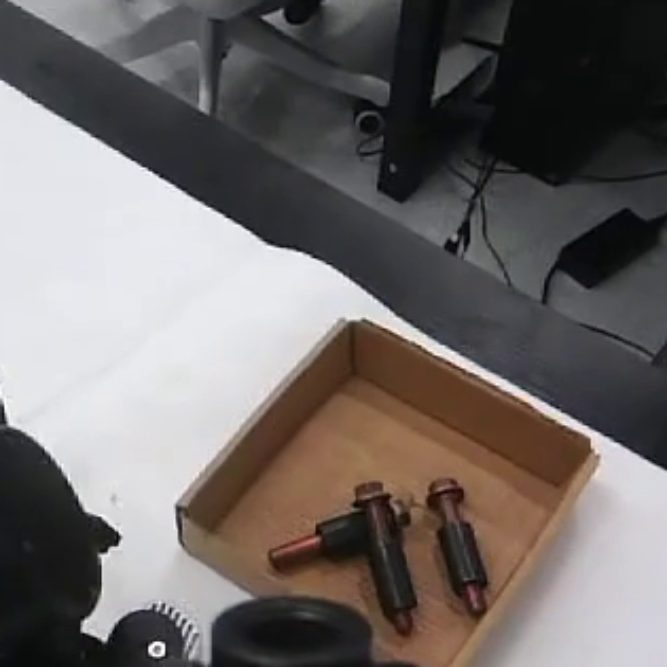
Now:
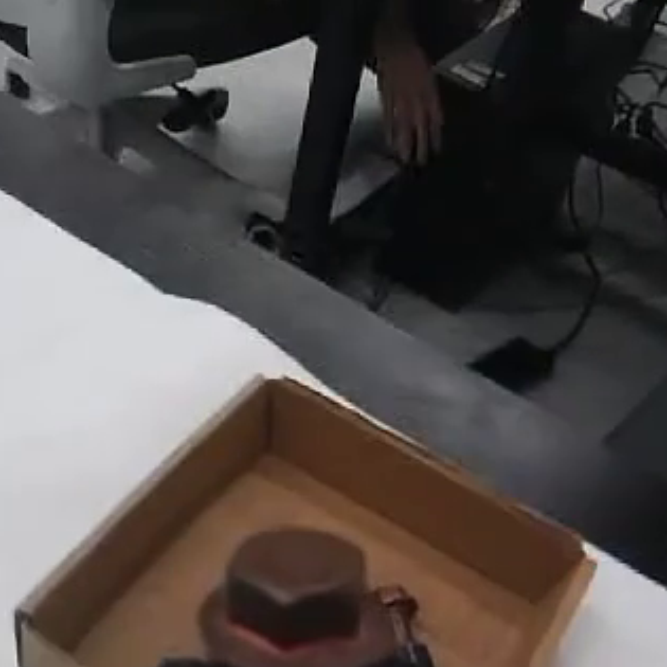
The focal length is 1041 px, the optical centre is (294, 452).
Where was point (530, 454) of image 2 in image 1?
[566, 365]
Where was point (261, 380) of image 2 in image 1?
[344, 322]
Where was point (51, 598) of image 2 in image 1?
[199, 495]
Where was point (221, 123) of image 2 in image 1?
[325, 5]
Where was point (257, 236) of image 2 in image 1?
[363, 122]
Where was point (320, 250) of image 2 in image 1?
[423, 135]
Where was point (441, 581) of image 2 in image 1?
[486, 472]
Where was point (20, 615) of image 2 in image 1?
[179, 507]
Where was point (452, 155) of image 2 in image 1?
[551, 30]
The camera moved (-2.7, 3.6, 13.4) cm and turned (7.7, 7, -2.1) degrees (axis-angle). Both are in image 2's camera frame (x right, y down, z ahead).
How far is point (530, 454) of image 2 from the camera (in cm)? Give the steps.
Match in image 1: (566, 365)
Lens distortion: small
With the camera's turn undone = (566, 365) rotated by (-7.7, -7, 2.1) degrees = (434, 513)
Disparity in x = 434 - 530 = -96 px
Pixels from centre = 434 - 294 = 140 px
Depth = (focal length × move right - pixels from centre × move ahead) / disparity = (1041 × (-2.7) - 140 × 13.4) / (-96) = (-2810.7 - 1876) / (-96) = -4686.7 / (-96) = 48.8 cm
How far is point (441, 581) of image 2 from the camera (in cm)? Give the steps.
Match in image 1: (486, 472)
Lens distortion: small
With the camera's turn undone = (486, 472) rotated by (-7.7, -7, 2.1) degrees = (355, 617)
Disparity in x = 355 - 441 = -86 px
Pixels from centre = 355 - 294 = 61 px
Depth = (focal length × move right - pixels from centre × move ahead) / disparity = (1041 × (-2.7) - 61 × 13.4) / (-86) = (-2810.7 - 817.4) / (-86) = -3628.1 / (-86) = 42.2 cm
